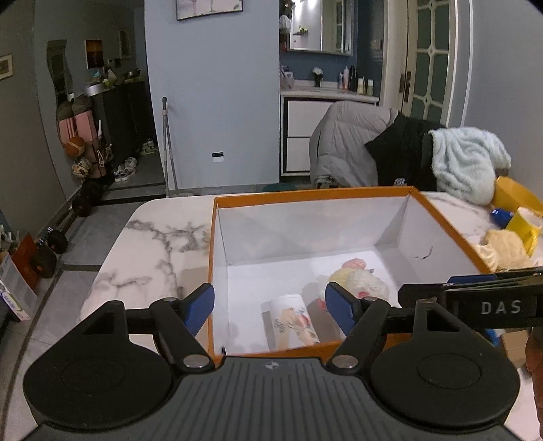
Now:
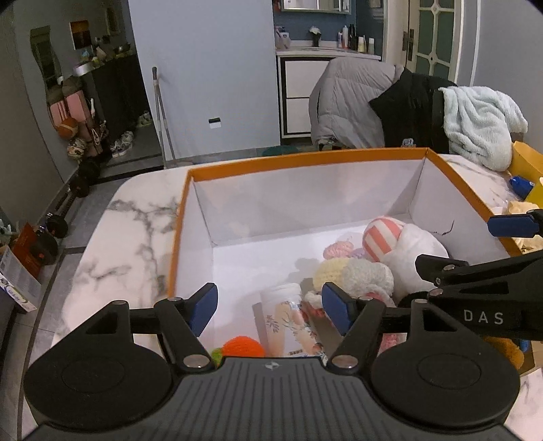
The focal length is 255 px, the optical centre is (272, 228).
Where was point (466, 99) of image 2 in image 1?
[454, 140]
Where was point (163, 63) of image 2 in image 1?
[174, 95]
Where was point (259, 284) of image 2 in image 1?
[268, 297]
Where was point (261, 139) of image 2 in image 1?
[262, 176]
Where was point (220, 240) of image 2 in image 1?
[234, 260]
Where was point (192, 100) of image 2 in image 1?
[198, 133]
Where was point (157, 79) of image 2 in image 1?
[166, 109]
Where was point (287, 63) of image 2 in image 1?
[290, 102]
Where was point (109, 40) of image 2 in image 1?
[120, 64]
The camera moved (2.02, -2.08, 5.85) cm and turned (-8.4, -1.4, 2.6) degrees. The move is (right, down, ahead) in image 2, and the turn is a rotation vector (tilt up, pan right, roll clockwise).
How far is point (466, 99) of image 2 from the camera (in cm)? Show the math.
In image 1: (454, 140)
Lens distortion: too large to triangulate
Depth by eye: about 46.7 cm
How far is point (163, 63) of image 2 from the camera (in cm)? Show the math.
In image 1: (174, 95)
Lens distortion: too large to triangulate
Depth by eye: about 130.1 cm
